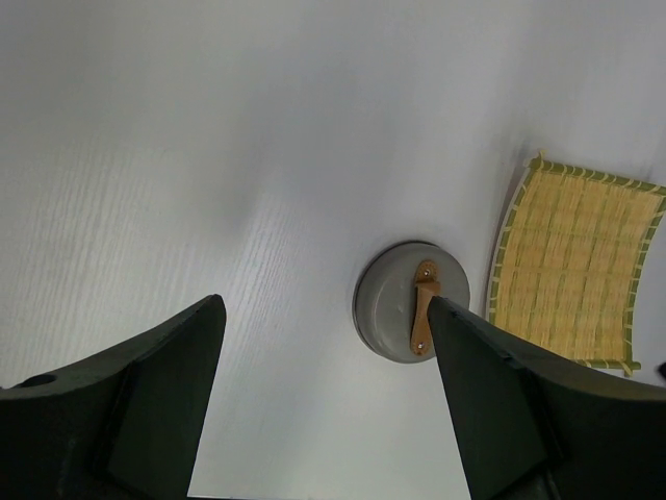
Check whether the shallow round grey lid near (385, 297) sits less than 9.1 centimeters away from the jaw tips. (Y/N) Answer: N
